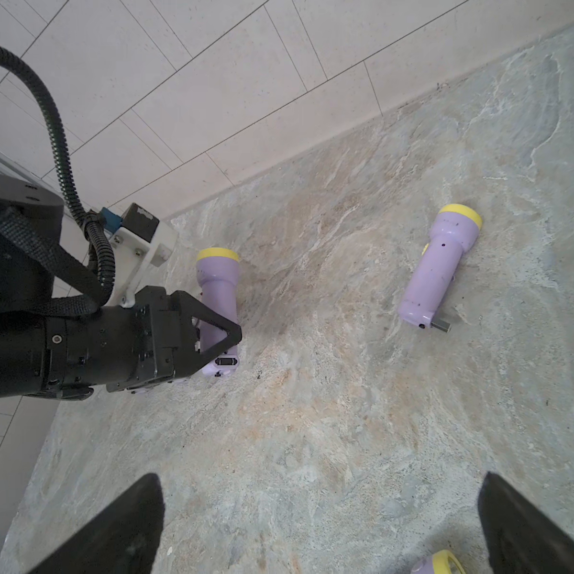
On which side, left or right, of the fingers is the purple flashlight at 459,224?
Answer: Right
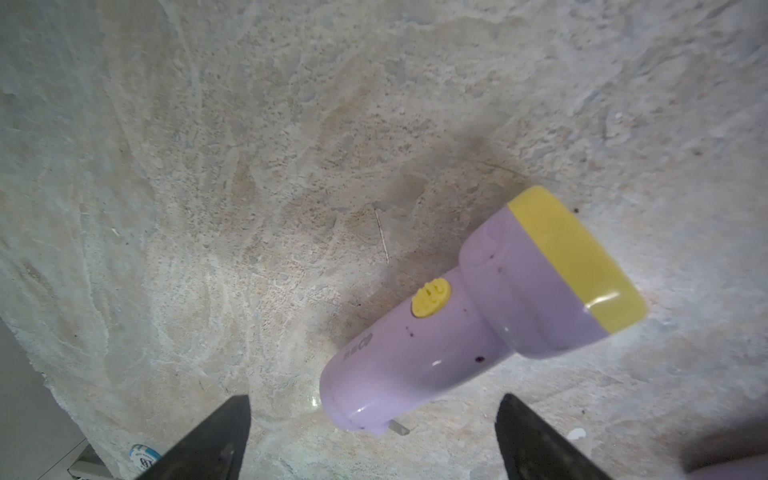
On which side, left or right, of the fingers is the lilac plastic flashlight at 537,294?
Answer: Right
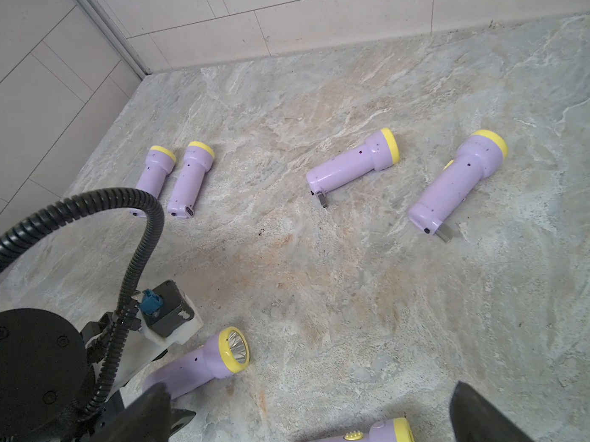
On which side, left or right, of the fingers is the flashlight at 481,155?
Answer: Right
